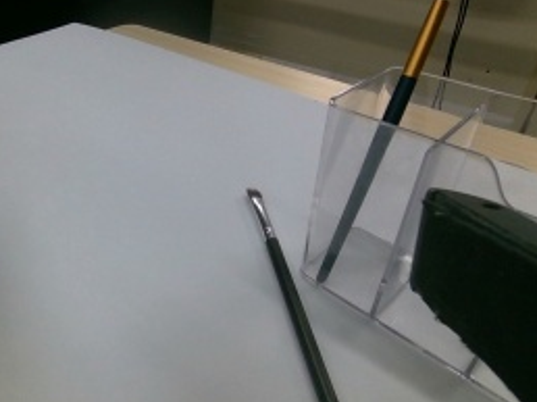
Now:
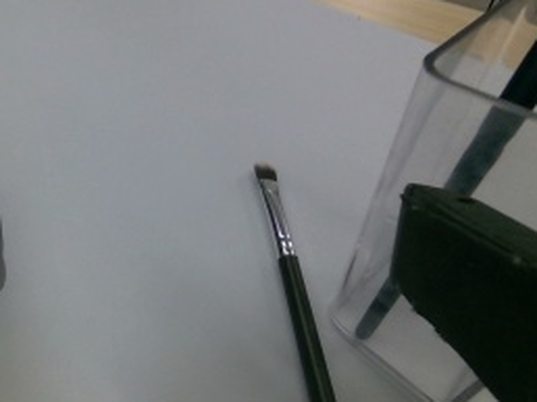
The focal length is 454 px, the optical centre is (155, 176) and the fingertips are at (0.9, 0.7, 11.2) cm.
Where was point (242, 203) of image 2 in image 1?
[239, 212]
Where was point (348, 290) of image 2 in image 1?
[308, 256]
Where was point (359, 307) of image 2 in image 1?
[316, 264]
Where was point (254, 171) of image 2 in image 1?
[247, 193]
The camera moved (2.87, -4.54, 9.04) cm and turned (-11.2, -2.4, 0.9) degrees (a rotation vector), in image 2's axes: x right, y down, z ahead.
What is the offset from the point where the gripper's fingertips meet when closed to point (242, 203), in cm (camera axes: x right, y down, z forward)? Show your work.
In image 1: (239, 212)
Lens distortion: small
Without the rotation = (239, 212) rotated by (11.2, 2.4, -0.9) degrees = (259, 121)
Shift in y = 121 - 203 = -82 px
Pixels from centre = 121 - 176 = -55 px
Depth = (focal length * move down - pixels from centre * move ahead) / shift = (454 * (-4.54) - (-55) * 9.04) / (-82) = (-2061.16 - (-497.2)) / (-82) = -1563.96 / (-82) = 19.1 cm
Right of the camera = (x - centre x) * depth / focal length = (242 - 155) * 19.1 / 454 = 3.7 cm
Down from the camera = (y - centre y) * depth / focal length = (203 - 176) * 19.1 / 454 = 1.1 cm
From the fingertips = (right, down, depth) - fingertips = (3.7, 1.1, 19.1) - (0.9, 0.7, 11.2) = (2.8, 0.4, 7.9) cm
Between the fingers? no
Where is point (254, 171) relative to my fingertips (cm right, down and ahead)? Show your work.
In image 1: (247, 193)
Lens distortion: small
Without the rotation = (247, 193) rotated by (11.2, 2.4, -0.9) degrees = (268, 102)
Shift in y = 102 - 171 = -69 px
Pixels from centre = 102 - 176 = -74 px
Depth = (focal length * move down - pixels from centre * move ahead) / shift = (454 * (-4.54) - (-74) * 9.04) / (-69) = (-2061.16 - (-668.96)) / (-69) = -1392.2 / (-69) = 20.2 cm
Right of the camera = (x - centre x) * depth / focal length = (254 - 155) * 20.2 / 454 = 4.4 cm
Down from the camera = (y - centre y) * depth / focal length = (171 - 176) * 20.2 / 454 = -0.2 cm
From the fingertips = (right, down, depth) - fingertips = (4.4, -0.2, 20.2) - (0.9, 0.7, 11.2) = (3.5, -0.9, 9.0) cm
Between the fingers? no
